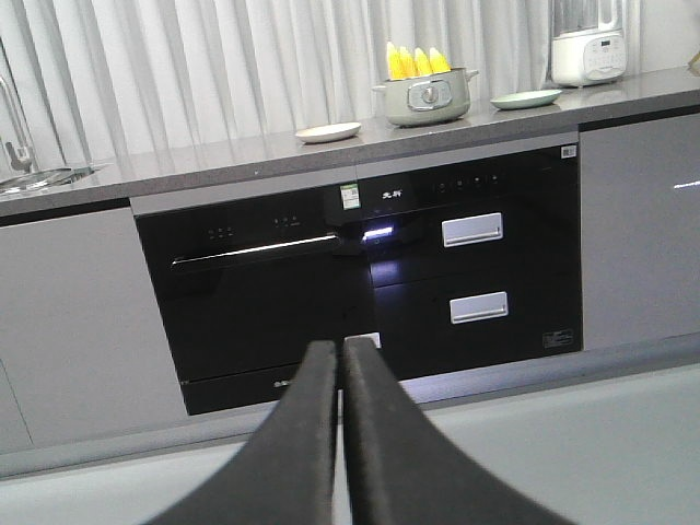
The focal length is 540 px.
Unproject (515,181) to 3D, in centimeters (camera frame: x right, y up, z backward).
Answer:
(47.4, 16.1, -144.3)

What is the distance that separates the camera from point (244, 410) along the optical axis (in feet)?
5.396

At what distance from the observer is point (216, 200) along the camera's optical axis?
142.7 cm

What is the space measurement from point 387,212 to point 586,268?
590 millimetres

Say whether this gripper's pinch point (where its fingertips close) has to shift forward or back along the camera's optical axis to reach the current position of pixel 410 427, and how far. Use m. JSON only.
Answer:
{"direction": "back", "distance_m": 0.038}

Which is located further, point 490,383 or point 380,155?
point 490,383

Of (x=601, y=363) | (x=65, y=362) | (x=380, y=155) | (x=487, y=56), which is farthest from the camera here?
(x=487, y=56)

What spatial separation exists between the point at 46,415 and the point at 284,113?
1269mm

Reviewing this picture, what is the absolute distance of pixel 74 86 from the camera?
6.435 ft

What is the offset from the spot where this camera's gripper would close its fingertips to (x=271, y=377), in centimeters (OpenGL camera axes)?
(-19.1, -37.2, -148.8)

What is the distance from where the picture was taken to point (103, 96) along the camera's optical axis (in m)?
1.990

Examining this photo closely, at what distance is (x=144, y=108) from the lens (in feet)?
6.608

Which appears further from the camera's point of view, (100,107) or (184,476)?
(100,107)

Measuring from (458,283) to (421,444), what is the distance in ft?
4.895

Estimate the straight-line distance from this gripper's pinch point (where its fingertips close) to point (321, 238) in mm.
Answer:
1350

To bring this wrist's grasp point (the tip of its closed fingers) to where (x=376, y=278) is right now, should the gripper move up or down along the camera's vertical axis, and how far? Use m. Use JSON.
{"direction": "down", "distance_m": 0.073}

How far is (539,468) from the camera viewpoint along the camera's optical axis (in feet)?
4.435

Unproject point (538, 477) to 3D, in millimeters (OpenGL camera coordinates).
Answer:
(487, -568, -1323)

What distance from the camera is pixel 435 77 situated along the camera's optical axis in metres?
1.454

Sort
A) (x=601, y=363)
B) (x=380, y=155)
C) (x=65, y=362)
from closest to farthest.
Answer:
(x=380, y=155) → (x=65, y=362) → (x=601, y=363)

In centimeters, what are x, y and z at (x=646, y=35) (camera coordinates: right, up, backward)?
(110.6, 73.7, -194.6)

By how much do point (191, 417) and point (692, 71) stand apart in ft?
6.275

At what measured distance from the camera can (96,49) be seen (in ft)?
6.362

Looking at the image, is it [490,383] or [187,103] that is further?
[187,103]

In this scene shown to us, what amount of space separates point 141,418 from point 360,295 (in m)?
0.738

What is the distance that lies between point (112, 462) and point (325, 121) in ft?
4.469

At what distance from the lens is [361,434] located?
0.081 metres
